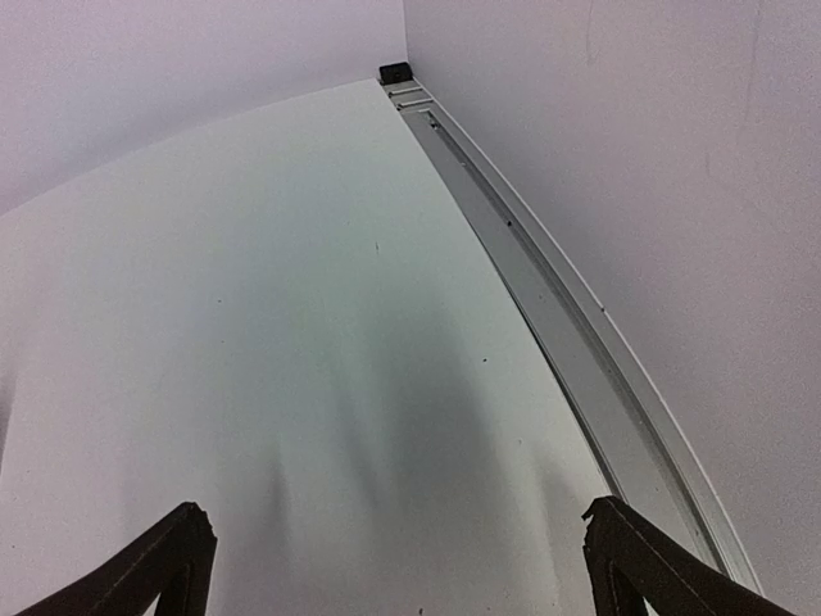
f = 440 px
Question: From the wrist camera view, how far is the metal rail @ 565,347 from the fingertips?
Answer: approx 12.8 centimeters

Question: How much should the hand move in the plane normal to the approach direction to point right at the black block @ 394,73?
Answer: 0.2 centimeters to the left, then 12.1 centimeters up

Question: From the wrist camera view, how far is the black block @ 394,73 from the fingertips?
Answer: approx 41.0 centimeters

